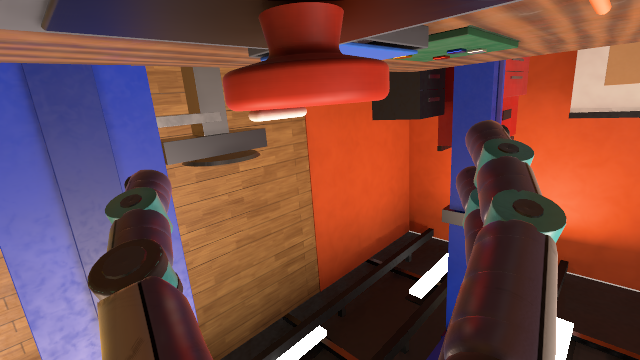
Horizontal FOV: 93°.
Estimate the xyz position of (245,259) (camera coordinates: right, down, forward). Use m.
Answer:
(-1.091, 1.164, 4.456)

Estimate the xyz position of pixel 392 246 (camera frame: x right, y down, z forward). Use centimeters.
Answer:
(180.0, 165.1, 755.4)

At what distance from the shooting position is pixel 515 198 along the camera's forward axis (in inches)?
2.85

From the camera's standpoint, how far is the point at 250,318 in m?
4.655

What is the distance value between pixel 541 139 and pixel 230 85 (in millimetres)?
6841

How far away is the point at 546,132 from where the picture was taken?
547.9 cm

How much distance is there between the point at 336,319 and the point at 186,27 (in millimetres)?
5630

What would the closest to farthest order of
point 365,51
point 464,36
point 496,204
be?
point 496,204 → point 365,51 → point 464,36

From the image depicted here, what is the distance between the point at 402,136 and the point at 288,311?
14.922ft

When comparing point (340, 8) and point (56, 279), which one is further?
point (56, 279)

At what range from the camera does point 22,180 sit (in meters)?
0.660

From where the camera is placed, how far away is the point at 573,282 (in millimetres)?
5669

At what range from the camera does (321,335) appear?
15.089 feet

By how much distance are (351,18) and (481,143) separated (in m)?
0.080

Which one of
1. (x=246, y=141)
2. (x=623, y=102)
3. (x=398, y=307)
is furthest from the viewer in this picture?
(x=398, y=307)

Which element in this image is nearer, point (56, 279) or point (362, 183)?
point (56, 279)

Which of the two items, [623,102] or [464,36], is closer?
[464,36]

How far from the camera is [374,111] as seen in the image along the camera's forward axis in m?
3.568

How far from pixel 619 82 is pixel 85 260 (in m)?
2.988

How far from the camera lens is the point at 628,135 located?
476.2 centimetres

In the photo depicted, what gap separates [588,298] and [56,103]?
724.6 cm

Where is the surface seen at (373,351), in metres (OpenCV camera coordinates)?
(0.787, 2.524, 4.478)

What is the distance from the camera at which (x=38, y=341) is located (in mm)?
712
